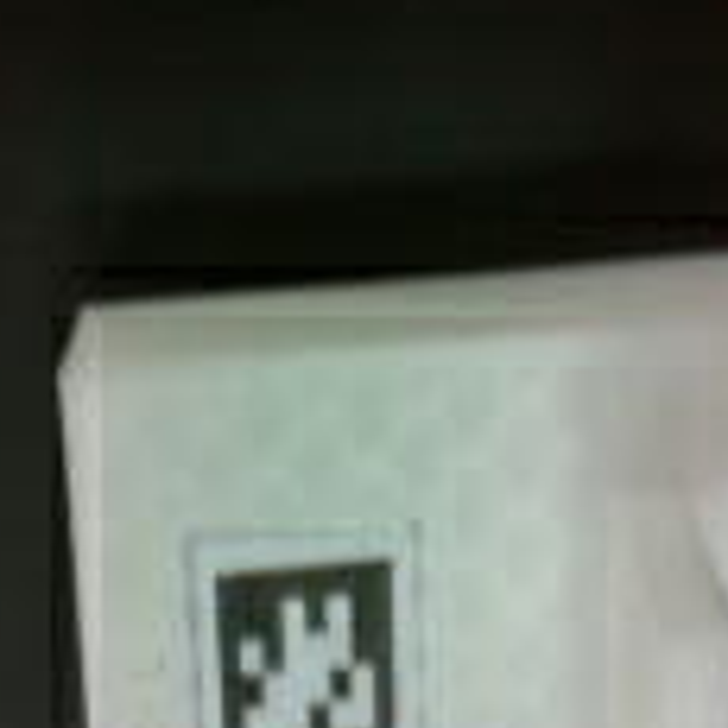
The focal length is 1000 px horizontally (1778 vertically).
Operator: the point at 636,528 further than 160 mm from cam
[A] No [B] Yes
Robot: [A] No
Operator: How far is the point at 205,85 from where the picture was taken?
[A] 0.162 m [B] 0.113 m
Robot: [B] 0.113 m
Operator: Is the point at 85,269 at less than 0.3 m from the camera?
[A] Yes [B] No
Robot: [A] Yes
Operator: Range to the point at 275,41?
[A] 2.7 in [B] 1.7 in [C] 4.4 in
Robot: [C] 4.4 in
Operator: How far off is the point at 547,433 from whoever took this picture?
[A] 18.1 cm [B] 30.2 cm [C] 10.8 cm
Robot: [C] 10.8 cm
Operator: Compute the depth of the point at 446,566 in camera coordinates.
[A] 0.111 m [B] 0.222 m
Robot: [A] 0.111 m
